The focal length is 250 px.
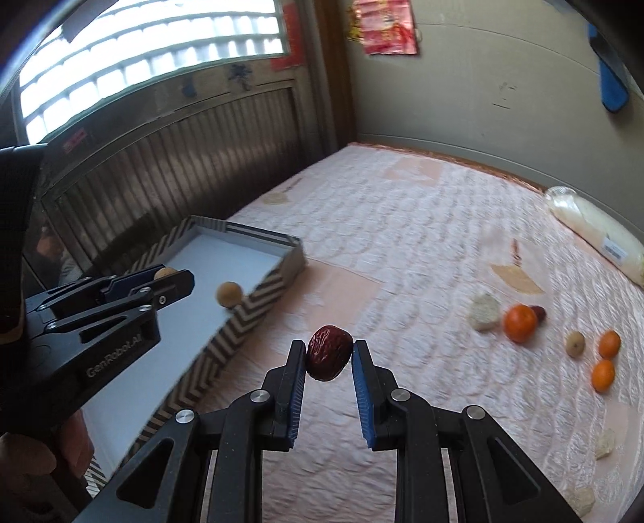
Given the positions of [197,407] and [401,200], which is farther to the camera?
[401,200]

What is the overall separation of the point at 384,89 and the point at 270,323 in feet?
2.487

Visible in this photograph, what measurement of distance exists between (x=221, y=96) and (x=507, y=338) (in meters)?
0.599

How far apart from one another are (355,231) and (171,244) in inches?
10.90

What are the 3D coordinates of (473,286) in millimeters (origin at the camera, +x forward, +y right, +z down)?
(226, 158, 1)

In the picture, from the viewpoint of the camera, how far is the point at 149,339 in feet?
0.308

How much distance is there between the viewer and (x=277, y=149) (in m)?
0.560

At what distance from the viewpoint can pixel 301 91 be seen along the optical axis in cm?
52.1

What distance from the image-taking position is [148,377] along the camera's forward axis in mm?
198

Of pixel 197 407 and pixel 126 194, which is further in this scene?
pixel 126 194

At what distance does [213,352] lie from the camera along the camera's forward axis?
7.32 inches

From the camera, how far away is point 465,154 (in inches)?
22.43

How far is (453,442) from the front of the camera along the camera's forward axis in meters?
0.060

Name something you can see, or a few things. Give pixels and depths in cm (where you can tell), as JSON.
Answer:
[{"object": "brown fruit", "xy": [575, 343]}, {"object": "wrapped white radish", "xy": [591, 229]}, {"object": "dark red date", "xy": [329, 352], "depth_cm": 11.4}, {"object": "pink quilted bed", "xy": [403, 225], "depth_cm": 30.9}, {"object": "tray", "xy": [242, 317], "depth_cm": 20.6}, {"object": "pale chunk", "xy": [485, 311], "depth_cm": 18.7}]

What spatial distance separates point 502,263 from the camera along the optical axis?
9.52 inches

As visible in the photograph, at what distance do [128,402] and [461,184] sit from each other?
58.9 centimetres

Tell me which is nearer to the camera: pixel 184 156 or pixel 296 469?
pixel 296 469

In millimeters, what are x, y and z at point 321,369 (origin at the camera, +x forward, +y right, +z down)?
(112, -1, 39)
